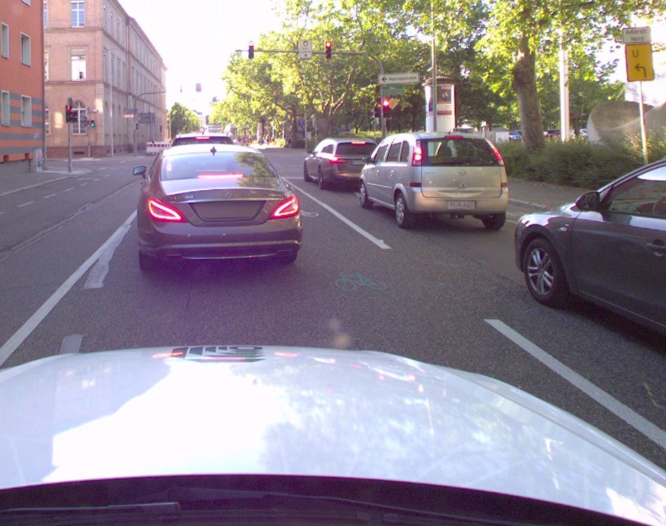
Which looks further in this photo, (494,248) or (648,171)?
(494,248)

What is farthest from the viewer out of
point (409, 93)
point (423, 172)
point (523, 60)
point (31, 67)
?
point (409, 93)

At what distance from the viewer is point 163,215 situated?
18.4 ft

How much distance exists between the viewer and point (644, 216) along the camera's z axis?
14.9ft

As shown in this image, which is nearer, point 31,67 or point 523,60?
point 523,60

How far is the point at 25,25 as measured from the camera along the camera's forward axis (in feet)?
69.8

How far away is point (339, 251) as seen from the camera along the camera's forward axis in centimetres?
768

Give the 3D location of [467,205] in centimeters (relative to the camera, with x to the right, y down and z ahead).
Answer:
(201, -95, 954)

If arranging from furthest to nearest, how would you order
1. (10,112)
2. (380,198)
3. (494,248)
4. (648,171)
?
(10,112) → (380,198) → (494,248) → (648,171)

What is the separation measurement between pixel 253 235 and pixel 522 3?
1260cm

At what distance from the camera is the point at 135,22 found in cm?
5166

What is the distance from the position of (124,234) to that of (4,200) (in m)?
7.30

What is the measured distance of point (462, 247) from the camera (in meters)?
8.39

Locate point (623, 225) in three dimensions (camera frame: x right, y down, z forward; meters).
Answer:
(2.04, -0.33, 4.70)

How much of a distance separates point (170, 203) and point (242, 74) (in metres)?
67.3

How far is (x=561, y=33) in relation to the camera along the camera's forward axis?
68.5 feet

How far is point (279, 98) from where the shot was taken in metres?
63.1

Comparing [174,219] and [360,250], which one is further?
[360,250]

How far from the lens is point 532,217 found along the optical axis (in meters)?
5.81

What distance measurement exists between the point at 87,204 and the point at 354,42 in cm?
3870

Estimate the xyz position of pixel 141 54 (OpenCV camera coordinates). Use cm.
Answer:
(-2195, -2329, 5933)

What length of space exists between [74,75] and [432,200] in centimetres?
3929

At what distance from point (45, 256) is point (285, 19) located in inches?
1764
